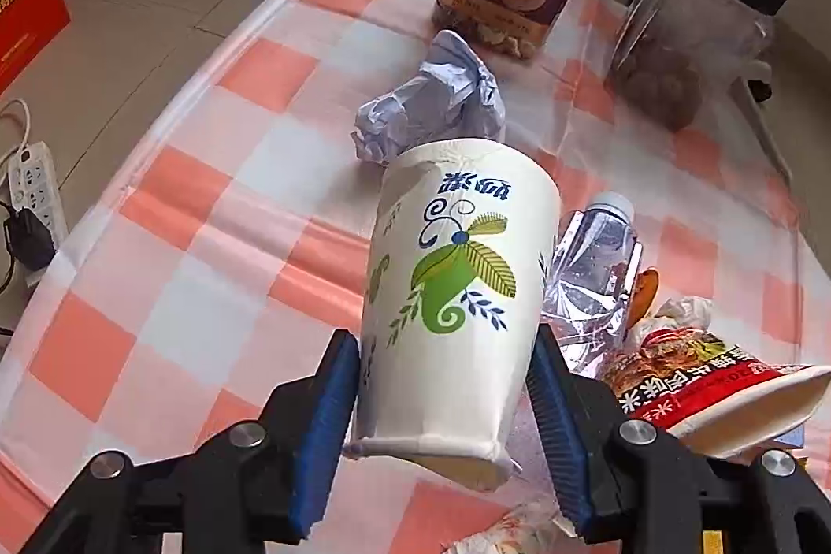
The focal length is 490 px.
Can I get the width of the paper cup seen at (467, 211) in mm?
Around 41 mm
